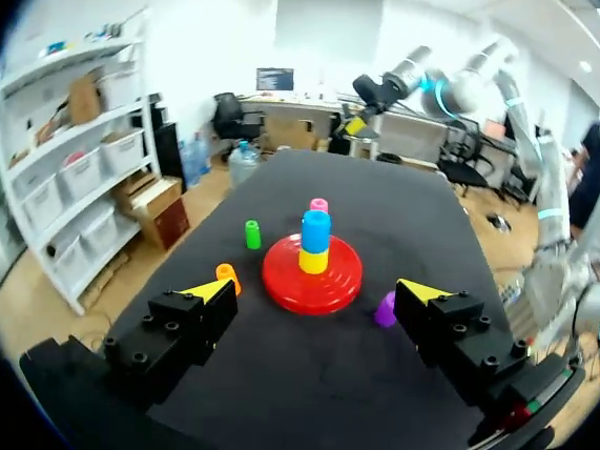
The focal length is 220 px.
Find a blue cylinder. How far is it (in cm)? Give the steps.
Position in the image: (315, 228)
Endpoints: (316, 210), (316, 253)
Size in the image = 253 - 210 = 43 px
Actual size ≈ 6.5 cm
Depth = focal length * actual size / size in the image = 220 * 6.5 / 43 = 33.3 cm
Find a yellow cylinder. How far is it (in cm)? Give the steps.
Position in the image: (313, 263)
Endpoints: (298, 261), (327, 261)
Size in the image = 327 - 298 = 29 px
Actual size ≈ 4.6 cm
Depth = focal length * actual size / size in the image = 220 * 4.6 / 29 = 34.9 cm
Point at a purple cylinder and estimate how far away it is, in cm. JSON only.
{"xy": [386, 319], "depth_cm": 28.8}
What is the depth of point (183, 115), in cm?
202.0
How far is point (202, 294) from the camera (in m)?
0.076
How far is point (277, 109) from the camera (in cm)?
276.3
